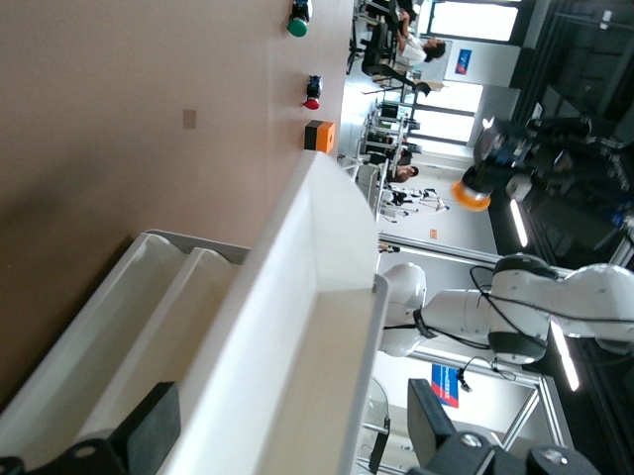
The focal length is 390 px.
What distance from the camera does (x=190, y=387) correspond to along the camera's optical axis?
0.586ft

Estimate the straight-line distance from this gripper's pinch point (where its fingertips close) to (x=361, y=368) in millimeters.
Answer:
181

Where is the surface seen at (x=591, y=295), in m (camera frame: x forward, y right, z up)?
(0.567, 0.405, -0.080)

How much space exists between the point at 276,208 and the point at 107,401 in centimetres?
21.9

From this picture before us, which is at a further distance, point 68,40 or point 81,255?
point 81,255

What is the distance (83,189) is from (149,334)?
14.6cm

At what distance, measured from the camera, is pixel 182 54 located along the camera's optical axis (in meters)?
0.452

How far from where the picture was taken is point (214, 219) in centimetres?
61.8

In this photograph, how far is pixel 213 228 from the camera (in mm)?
621

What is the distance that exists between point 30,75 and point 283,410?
32.4cm

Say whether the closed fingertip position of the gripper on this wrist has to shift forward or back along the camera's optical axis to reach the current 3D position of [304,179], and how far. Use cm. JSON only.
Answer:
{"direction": "forward", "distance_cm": 12.6}

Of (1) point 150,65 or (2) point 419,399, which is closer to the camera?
(2) point 419,399

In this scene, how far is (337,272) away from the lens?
0.380 metres

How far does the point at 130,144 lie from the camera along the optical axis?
39.8cm

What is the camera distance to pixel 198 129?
20.45 inches

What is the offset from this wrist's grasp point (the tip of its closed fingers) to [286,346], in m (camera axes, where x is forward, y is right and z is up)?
(0.164, -0.018, -0.028)

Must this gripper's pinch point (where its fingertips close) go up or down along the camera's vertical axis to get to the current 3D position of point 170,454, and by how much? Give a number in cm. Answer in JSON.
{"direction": "down", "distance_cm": 2.8}

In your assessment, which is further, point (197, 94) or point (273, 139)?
point (273, 139)

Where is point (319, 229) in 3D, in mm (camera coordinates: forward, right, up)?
(343, -1, 11)

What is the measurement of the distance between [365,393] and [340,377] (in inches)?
1.09

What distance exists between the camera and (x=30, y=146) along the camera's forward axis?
0.958 feet

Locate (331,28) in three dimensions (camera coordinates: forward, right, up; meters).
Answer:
(1.096, 0.032, 0.614)

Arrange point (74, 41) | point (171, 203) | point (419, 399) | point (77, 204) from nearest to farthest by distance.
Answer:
point (419, 399), point (74, 41), point (77, 204), point (171, 203)

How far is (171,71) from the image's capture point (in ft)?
1.442

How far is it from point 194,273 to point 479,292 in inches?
24.32

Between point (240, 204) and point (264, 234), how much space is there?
0.478 metres

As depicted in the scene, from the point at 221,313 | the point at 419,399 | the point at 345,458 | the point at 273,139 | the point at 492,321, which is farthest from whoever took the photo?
the point at 273,139
